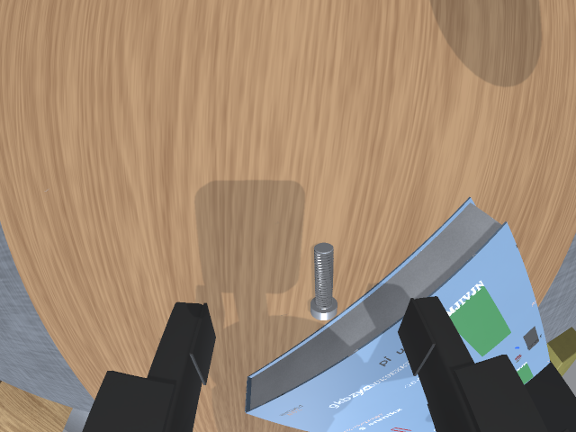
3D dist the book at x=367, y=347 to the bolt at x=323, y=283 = 3.5 cm
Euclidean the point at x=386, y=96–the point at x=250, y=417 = 23.6 cm
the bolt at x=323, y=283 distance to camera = 11.1 cm
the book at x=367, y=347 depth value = 10.6 cm
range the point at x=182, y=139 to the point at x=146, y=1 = 5.8 cm
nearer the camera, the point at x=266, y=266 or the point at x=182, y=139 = the point at x=182, y=139
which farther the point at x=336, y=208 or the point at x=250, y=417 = the point at x=250, y=417
